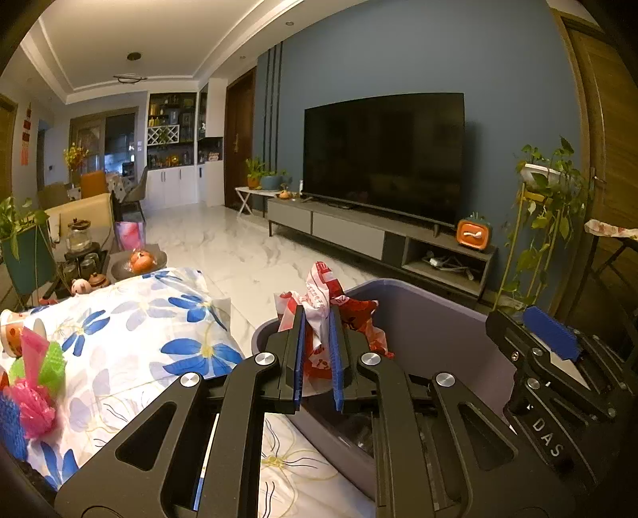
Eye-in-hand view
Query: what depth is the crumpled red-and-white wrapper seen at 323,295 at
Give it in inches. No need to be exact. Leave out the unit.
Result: 5
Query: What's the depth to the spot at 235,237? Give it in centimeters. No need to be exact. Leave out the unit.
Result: 247
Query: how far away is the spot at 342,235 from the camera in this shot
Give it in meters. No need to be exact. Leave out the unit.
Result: 1.71
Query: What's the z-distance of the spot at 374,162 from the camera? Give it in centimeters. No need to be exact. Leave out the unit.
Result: 165
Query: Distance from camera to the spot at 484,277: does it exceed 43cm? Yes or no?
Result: Yes
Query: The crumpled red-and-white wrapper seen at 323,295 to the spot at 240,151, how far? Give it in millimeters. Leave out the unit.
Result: 4023
